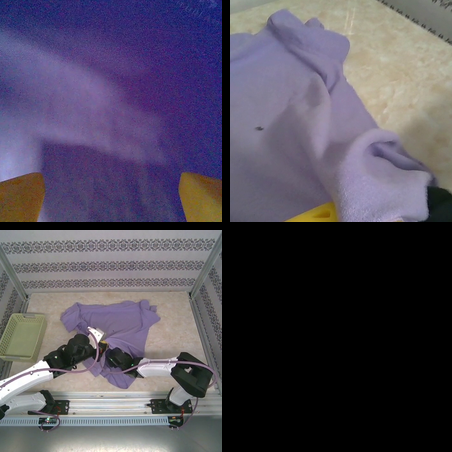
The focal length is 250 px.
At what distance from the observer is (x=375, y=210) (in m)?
0.075

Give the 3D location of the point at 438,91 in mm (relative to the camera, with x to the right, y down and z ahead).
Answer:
(195, -39, 503)

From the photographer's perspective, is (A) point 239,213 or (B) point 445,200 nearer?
(B) point 445,200

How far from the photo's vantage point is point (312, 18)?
2.055 ft

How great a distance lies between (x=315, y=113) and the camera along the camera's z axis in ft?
1.303

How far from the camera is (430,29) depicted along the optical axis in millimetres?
719

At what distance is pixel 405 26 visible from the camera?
651 mm

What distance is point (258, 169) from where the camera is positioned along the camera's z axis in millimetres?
340

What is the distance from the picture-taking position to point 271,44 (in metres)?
0.513

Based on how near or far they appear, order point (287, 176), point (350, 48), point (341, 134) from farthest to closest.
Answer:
point (350, 48)
point (341, 134)
point (287, 176)

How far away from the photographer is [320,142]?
1.172 ft

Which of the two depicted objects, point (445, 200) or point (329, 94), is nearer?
point (445, 200)

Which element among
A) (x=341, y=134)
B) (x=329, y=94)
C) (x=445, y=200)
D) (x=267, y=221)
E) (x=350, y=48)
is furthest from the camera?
(x=350, y=48)

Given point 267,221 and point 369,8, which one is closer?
point 267,221

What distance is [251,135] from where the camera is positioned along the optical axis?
37.5cm

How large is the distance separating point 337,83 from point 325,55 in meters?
0.074

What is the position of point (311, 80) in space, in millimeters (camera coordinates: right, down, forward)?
(-54, -55, 465)

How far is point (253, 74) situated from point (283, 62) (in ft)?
0.209

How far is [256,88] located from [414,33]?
1.348 ft

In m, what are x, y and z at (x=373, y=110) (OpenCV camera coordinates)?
(0.057, 0.000, 0.449)

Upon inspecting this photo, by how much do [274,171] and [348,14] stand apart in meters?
0.470

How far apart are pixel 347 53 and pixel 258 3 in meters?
0.286

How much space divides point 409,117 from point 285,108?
0.217 meters
